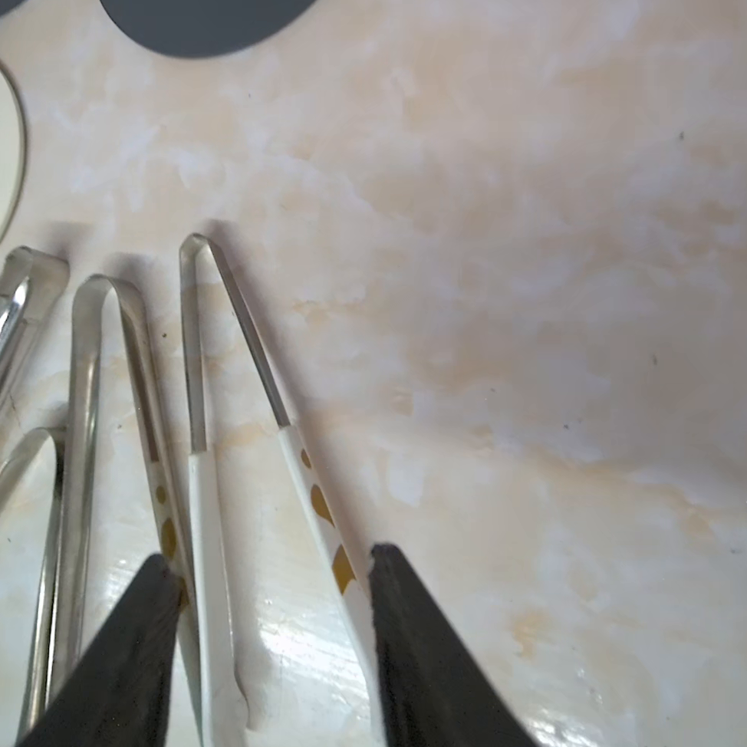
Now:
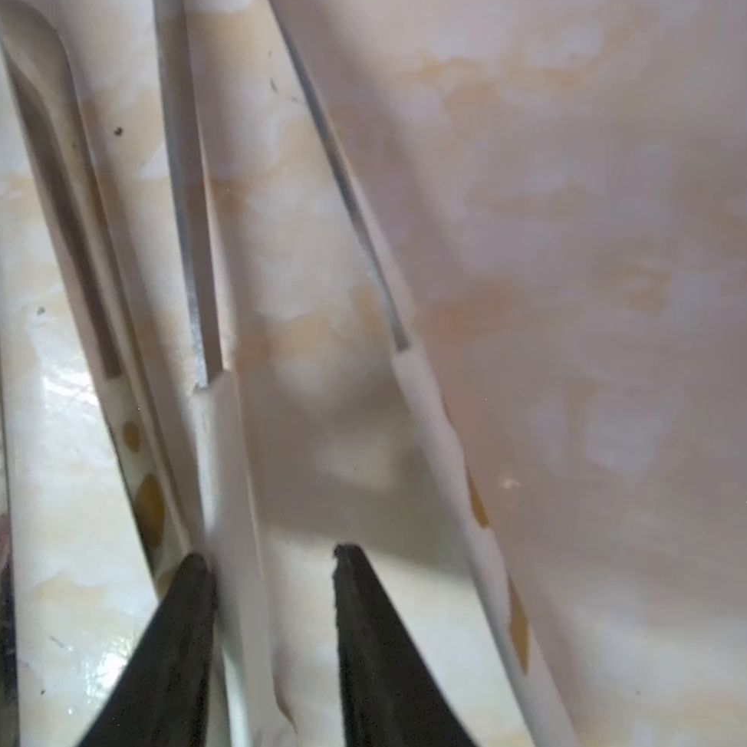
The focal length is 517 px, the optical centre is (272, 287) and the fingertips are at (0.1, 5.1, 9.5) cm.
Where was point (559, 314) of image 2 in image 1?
[365, 416]
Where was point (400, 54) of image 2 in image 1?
[285, 299]
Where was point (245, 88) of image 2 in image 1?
[221, 315]
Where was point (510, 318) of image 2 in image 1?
[343, 419]
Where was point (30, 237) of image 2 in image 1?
[119, 387]
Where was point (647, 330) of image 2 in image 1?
[406, 422]
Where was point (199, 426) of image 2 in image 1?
[190, 482]
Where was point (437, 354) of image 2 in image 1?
[310, 438]
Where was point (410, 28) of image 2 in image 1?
[288, 289]
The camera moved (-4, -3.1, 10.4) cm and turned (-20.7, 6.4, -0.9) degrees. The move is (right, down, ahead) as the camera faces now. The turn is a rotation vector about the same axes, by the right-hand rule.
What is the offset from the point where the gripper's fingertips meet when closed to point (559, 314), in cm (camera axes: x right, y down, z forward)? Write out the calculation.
Match in image 1: (365, 416)
Lens distortion: small
Corrected for the turn = (365, 416) rotated by (20.7, -6.4, 0.9) degrees = (304, 227)
Parallax in x = 304 − 559 = -255 px
Pixels from centre = 304 − 272 = 32 px
Depth = (focal length × move right − pixels from centre × move ahead) ÷ parallax = (517 × (-4) − 32 × 10.4) ÷ (-255) = (-2068 − 332.8) ÷ (-255) = -2400.8 ÷ (-255) = 9.4 cm
Right of the camera = (x − centre x) × depth ÷ focal length = (559 − 272) × 9.4 ÷ 517 = 5.2 cm
Down from the camera = (y − centre y) × depth ÷ focal length = (314 − 287) × 9.4 ÷ 517 = 0.5 cm
From the fingertips = (right, down, depth) − fingertips = (5.2, 0.5, 9.4) − (0.1, 5.1, 9.5) = (5.1, -4.6, -0.1) cm
Between the fingers? no
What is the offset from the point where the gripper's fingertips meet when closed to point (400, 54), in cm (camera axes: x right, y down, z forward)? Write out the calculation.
Match in image 1: (285, 299)
Lens distortion: small
Corrected for the turn = (285, 299) rotated by (20.7, -6.4, 0.9) degrees = (227, 104)
Parallax in x = 227 − 400 = -173 px
Pixels from centre = 227 − 272 = -45 px
Depth = (focal length × move right − pixels from centre × move ahead) ÷ parallax = (517 × (-4) − (-45) × 10.4) ÷ (-173) = (-2068 − (-468)) ÷ (-173) = -1600 ÷ (-173) = 9.2 cm
Right of the camera ≈ 2.3 cm
Down from the camera ≈ -3.9 cm
From the fingertips = (right, down, depth) − fingertips = (2.3, -3.9, 9.2) − (0.1, 5.1, 9.5) = (2.2, -9.0, -0.3) cm
Between the fingers? no
